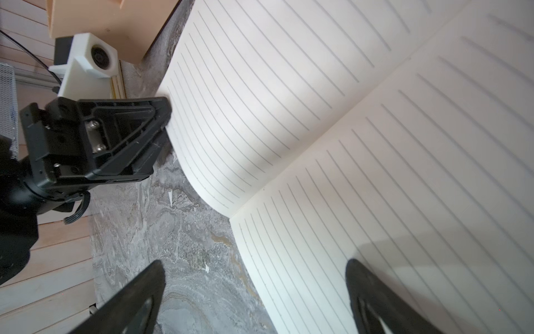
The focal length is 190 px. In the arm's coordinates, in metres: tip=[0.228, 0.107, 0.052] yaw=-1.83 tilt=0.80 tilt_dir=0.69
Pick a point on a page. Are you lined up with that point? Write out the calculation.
Page: pixel (408, 191)
Where the gripper would land if lowered straight down: (297, 243)
Gap right in the picture ≈ 0.058 m
Gap up in the picture ≈ 0.040 m
Picture right, in the arm's axes = (cos(yaw), sin(yaw)) = (cos(-1.83), sin(-1.83)) = (-0.256, -0.967)
Picture up, in the arm's axes = (-sin(yaw), cos(yaw)) = (0.967, -0.256)
Move = gap right × picture right + gap up × picture up = 0.058 × (-0.256, -0.967) + 0.040 × (0.967, -0.256) = (0.024, -0.066) m
Goal = tip + move = (0.228, 0.107) + (0.024, -0.066) = (0.252, 0.041) m
Distance to move = √(0.024² + (-0.066)²) = 0.070 m
Lined up (within 0.02 m)? 0.070 ≥ 0.02, so no
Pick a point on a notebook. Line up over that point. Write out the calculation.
Notebook: pixel (351, 125)
Where the gripper would land if lowered straight down: (297, 243)
Gap right in the picture ≈ 0.033 m
Gap up in the picture ≈ 0.071 m
Picture right, in the arm's axes = (cos(yaw), sin(yaw)) = (cos(-1.83), sin(-1.83)) = (-0.256, -0.967)
Picture up, in the arm's axes = (-sin(yaw), cos(yaw)) = (0.967, -0.256)
Move = gap right × picture right + gap up × picture up = 0.033 × (-0.256, -0.967) + 0.071 × (0.967, -0.256) = (0.060, -0.050) m
Goal = tip + move = (0.228, 0.107) + (0.060, -0.050) = (0.288, 0.057) m
Distance to move = √(0.060² + (-0.050)²) = 0.078 m
Lined up to begin with (within 0.02 m)? 0.078 ≥ 0.02, so no
